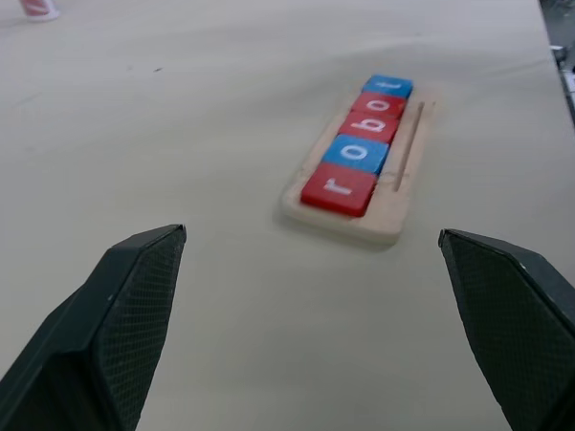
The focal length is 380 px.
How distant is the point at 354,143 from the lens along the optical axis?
0.726ft

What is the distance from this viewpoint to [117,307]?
0.063 metres

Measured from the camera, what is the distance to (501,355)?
0.243 ft

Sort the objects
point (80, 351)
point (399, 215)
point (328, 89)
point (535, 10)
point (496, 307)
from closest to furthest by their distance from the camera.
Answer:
point (80, 351), point (496, 307), point (399, 215), point (328, 89), point (535, 10)

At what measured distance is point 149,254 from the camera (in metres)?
0.077

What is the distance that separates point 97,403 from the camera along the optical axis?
60 millimetres

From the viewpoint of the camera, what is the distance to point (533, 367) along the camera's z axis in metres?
0.065

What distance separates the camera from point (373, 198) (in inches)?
7.58

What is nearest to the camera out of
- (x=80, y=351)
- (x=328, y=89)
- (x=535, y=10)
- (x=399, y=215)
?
(x=80, y=351)

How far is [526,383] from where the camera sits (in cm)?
6.7

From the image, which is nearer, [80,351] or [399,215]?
[80,351]

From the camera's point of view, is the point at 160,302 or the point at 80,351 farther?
the point at 160,302

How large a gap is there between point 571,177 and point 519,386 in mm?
195

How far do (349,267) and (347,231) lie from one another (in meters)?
0.021

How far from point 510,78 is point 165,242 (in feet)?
1.049

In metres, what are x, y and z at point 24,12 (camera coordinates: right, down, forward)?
(-0.328, -0.254, 0.466)

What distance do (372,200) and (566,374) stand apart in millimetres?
137

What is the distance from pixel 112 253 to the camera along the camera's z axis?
7.3 centimetres

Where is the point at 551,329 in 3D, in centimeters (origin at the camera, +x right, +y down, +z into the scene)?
(4.4, 1.9, 6.2)

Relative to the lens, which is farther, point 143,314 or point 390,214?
point 390,214

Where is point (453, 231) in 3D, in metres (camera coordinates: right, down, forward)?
(0.043, 0.004, 0.096)

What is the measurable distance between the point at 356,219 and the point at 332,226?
1.2cm
